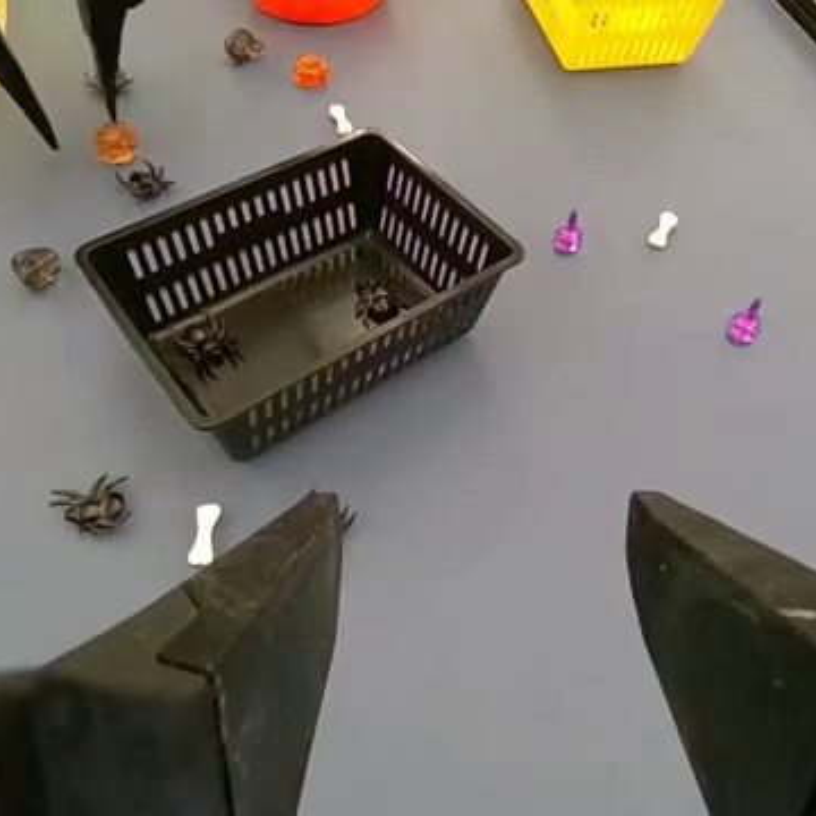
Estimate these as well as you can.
If the camera panned right, would the white bone's distance from the centre of the view grow?
yes

Relative to the white bone, which way, left or right in the camera view, is the gripper's sideways misalignment?
right

